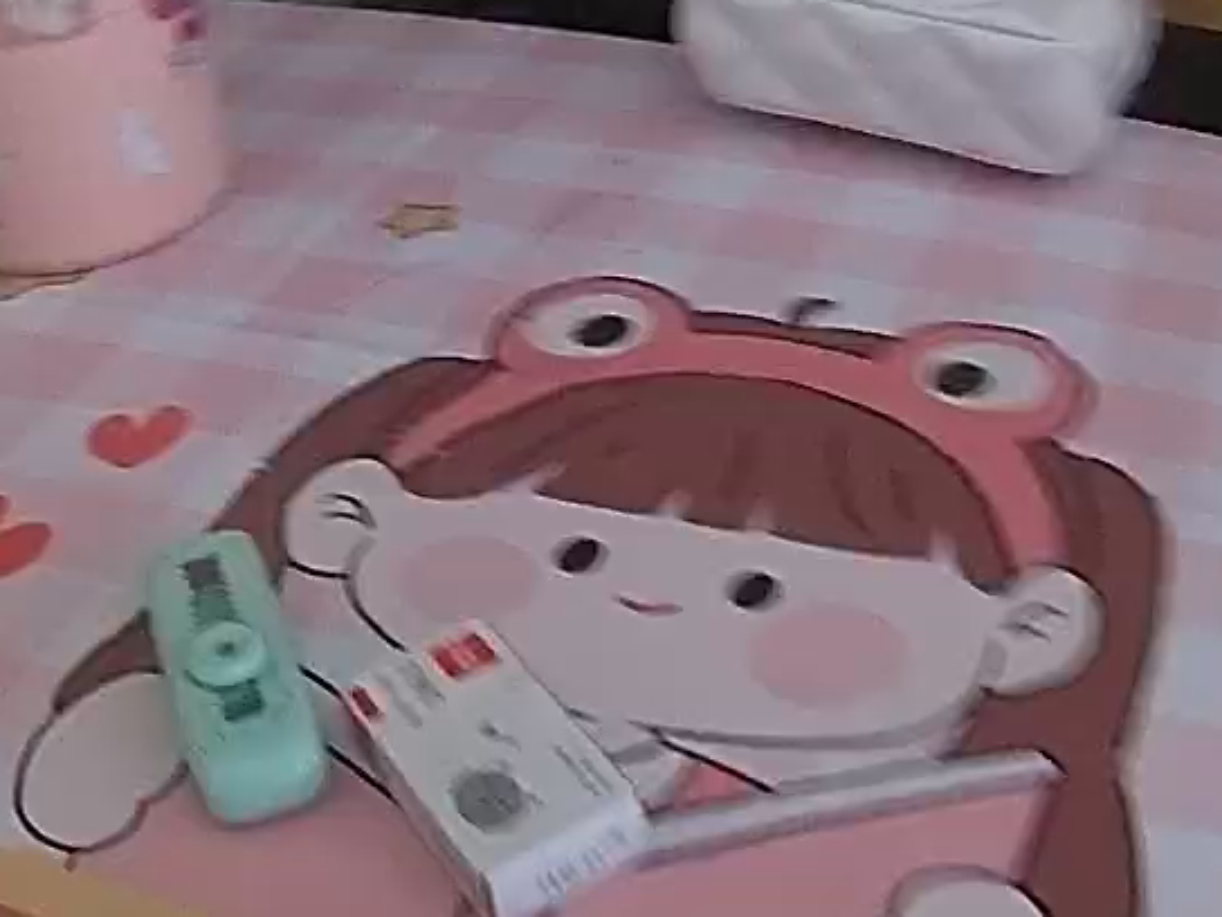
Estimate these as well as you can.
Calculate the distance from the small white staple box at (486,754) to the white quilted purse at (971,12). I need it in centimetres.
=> Looks like 26 centimeters.
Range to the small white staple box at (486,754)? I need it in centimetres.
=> Roughly 28 centimeters from the viewpoint.
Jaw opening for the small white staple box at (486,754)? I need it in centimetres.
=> Probably around 3 centimeters.
